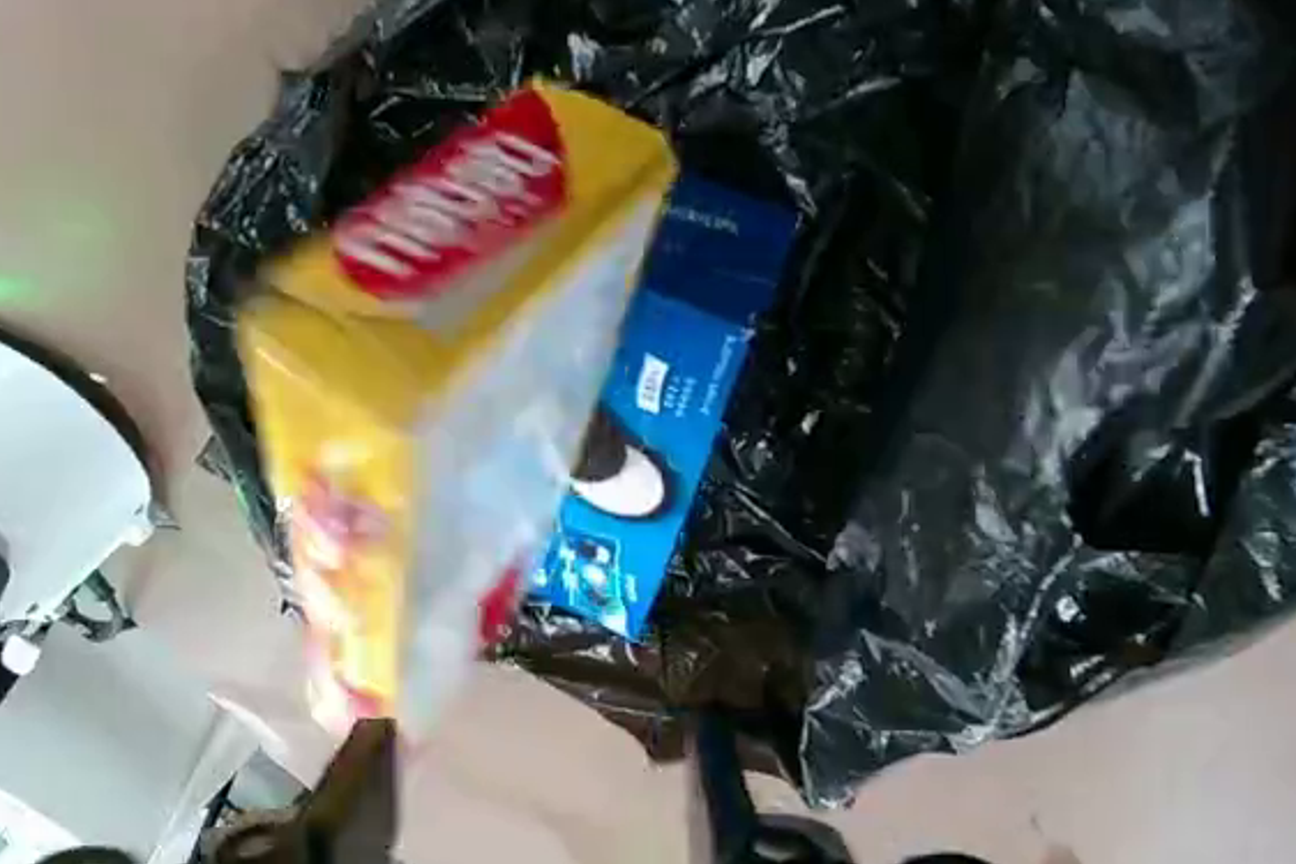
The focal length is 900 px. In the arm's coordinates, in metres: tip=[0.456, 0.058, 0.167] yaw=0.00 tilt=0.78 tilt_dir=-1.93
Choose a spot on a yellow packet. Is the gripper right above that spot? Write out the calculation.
Yellow packet: pixel (430, 367)
Where the gripper would land: (717, 345)
Error right in the image ≈ -0.026 m
Error up in the image ≈ 0.060 m (measured in the arm's xy plane; from this camera angle, the point appears below the landing spot)
Image right, in the arm's axes = (cos(yaw), sin(yaw)) = (cos(0.00), sin(0.00)) = (1.000, 0.000)
Image up, in the arm's axes = (-sin(yaw), cos(yaw)) = (0.000, 1.000)
Move = error right × image right + error up × image up = -0.026 × (1.000, 0.000) + 0.060 × (0.000, 1.000) = (-0.026, 0.060) m
Target = tip + move = (0.456, 0.058) + (-0.026, 0.060) = (0.430, 0.118) m
Length of the move = √((-0.026)² + 0.060²) = 0.065 m
Lined up (within 0.02 m)? 0.065 ≥ 0.02, so no
